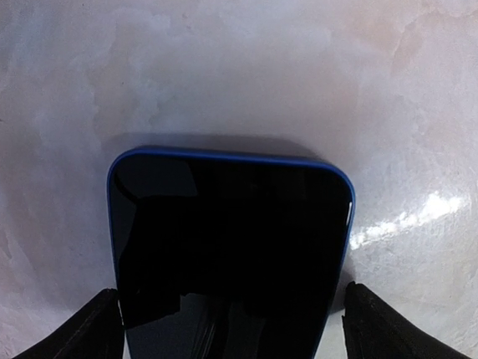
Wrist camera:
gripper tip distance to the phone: 0.029 metres
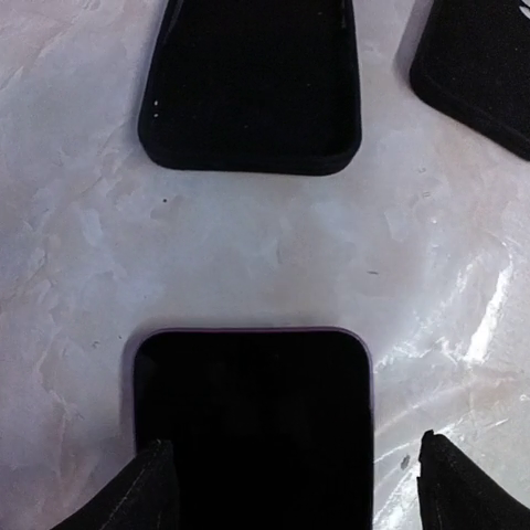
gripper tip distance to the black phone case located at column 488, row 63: 0.182 metres
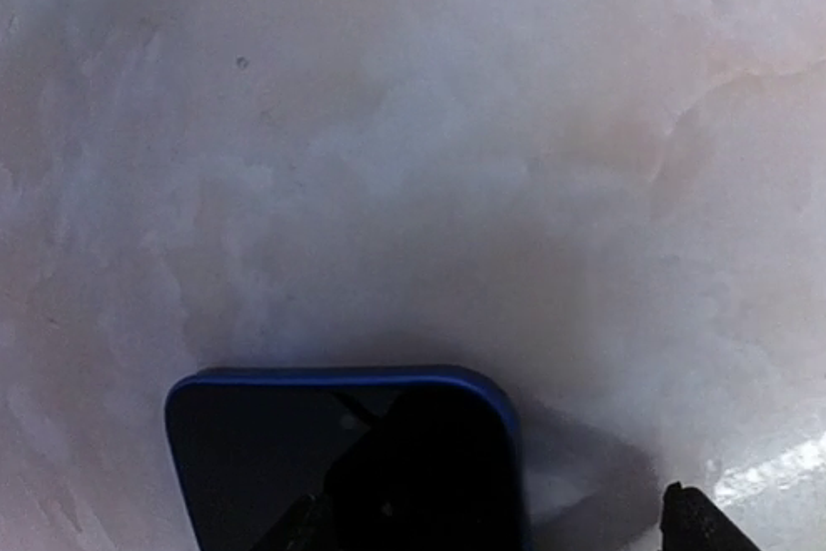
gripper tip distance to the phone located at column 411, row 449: 0.021 metres
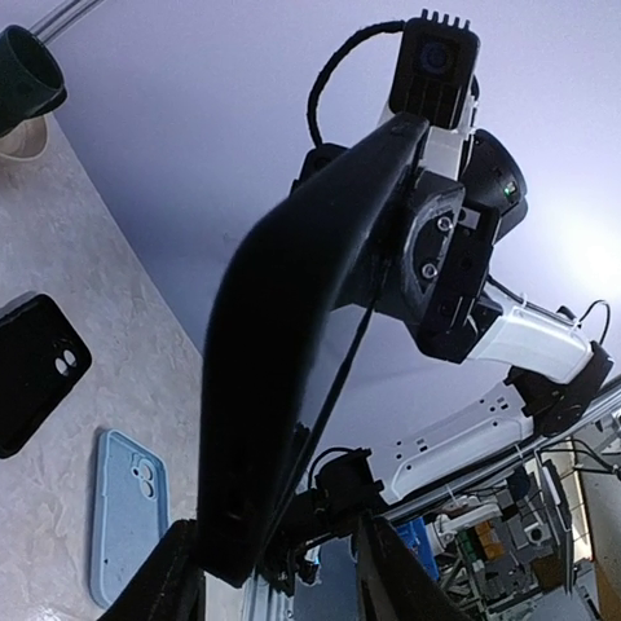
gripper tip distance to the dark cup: 0.414 metres
